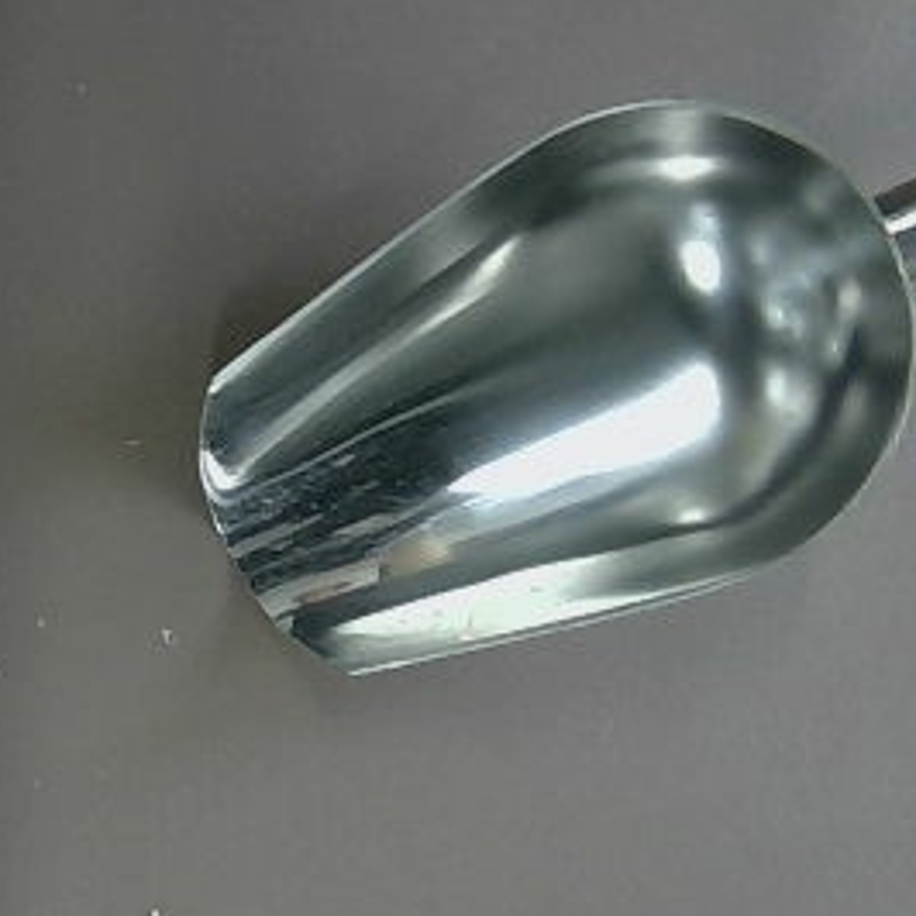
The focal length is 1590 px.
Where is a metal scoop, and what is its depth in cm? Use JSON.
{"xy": [587, 421], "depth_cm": 33.1}
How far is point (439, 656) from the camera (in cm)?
34.6
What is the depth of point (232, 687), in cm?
35.4
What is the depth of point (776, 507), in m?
0.326
